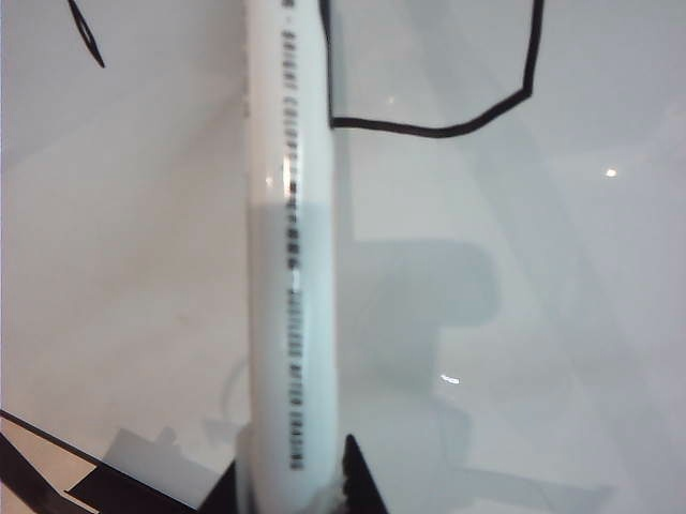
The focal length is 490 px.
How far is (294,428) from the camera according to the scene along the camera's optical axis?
0.08 metres

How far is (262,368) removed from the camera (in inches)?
2.98

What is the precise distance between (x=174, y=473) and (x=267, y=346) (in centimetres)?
41.0

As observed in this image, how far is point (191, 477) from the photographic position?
0.41 metres

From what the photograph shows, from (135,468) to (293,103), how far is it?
473 mm

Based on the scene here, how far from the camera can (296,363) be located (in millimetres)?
75

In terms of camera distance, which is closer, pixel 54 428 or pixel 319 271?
pixel 319 271

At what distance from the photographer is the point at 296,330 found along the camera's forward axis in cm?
7.5

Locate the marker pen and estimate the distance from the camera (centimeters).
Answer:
(291, 269), 7.4 centimeters

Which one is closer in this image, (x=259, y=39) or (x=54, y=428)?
(x=259, y=39)

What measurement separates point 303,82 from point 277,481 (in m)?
0.06

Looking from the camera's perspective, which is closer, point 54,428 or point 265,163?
point 265,163

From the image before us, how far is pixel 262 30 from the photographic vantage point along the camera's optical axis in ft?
0.24

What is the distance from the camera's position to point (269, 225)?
2.87 inches

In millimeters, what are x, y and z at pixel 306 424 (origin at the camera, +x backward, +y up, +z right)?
(-78, -27, -7)

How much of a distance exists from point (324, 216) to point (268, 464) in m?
0.04

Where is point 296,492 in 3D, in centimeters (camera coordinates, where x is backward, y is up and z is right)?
(-7.8, -3.8, -0.8)

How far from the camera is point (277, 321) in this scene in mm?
75
